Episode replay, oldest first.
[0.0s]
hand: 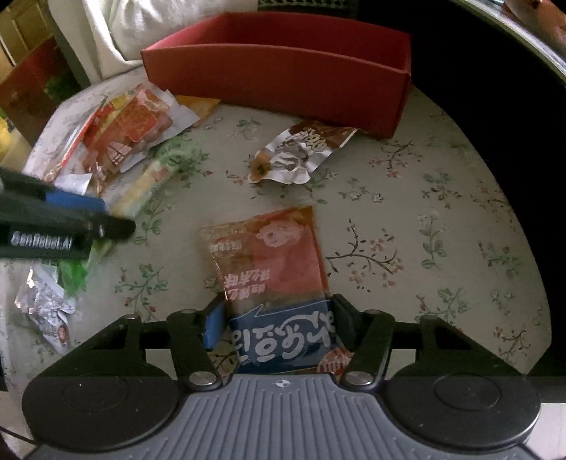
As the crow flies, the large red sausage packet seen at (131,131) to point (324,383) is 245 millimetres.
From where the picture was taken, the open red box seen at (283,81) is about 199 millimetres away.
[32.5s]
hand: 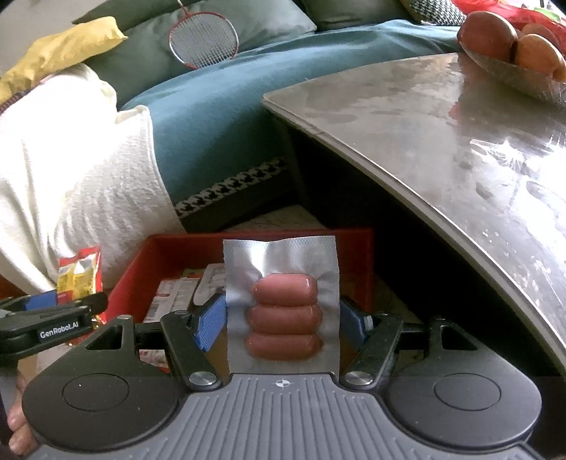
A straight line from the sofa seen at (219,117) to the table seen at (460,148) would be 259 millimetres long.
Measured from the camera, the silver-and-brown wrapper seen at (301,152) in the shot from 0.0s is 182 millimetres away.
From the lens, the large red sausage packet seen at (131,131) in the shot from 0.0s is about 199 millimetres away.
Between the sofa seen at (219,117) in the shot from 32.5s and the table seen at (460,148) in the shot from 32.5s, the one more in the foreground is the table.
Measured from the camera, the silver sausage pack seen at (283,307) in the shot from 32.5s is 129 millimetres away.
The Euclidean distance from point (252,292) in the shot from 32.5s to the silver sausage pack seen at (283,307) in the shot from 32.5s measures 18 millimetres.
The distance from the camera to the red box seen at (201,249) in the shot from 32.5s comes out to 305 millimetres.
